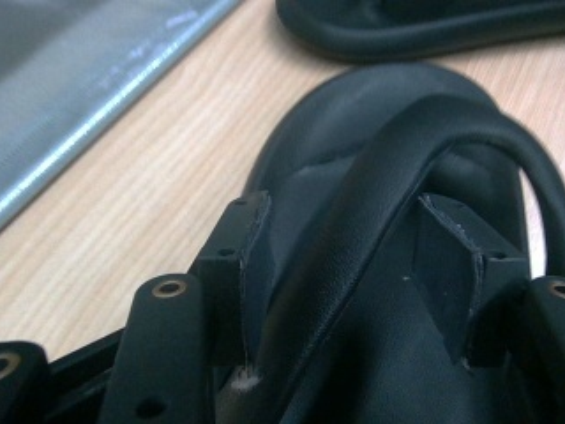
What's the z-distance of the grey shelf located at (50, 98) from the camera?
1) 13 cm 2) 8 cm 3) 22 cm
3) 22 cm

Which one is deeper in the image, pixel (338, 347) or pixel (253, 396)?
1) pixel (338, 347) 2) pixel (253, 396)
1) pixel (338, 347)

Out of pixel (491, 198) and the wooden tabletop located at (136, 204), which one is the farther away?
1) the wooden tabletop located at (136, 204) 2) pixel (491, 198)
1) the wooden tabletop located at (136, 204)

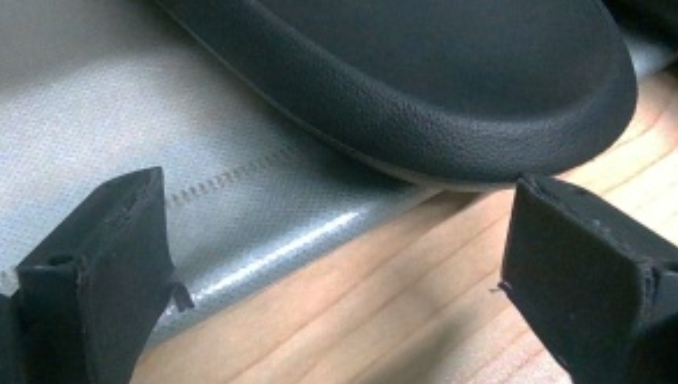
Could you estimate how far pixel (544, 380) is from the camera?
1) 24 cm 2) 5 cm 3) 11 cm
3) 11 cm

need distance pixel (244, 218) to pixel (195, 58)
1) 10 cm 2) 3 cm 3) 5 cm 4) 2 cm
3) 5 cm

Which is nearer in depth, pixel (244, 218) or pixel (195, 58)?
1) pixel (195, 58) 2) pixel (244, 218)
2) pixel (244, 218)

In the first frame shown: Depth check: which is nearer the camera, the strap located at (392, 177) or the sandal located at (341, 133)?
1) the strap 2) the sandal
1) the strap

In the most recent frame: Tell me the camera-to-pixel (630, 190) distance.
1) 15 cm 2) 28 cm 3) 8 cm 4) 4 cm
1) 15 cm

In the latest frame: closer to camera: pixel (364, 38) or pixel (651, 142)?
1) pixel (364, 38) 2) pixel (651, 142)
1) pixel (364, 38)

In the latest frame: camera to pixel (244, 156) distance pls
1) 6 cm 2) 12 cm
2) 12 cm

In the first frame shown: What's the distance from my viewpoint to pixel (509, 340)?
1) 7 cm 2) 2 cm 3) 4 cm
1) 7 cm

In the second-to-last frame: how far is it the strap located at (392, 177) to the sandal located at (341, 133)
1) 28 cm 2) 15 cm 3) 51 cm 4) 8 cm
4) 8 cm

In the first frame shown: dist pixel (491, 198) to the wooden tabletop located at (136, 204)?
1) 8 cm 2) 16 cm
2) 16 cm

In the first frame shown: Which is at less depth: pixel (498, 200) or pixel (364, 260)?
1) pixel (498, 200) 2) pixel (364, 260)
2) pixel (364, 260)

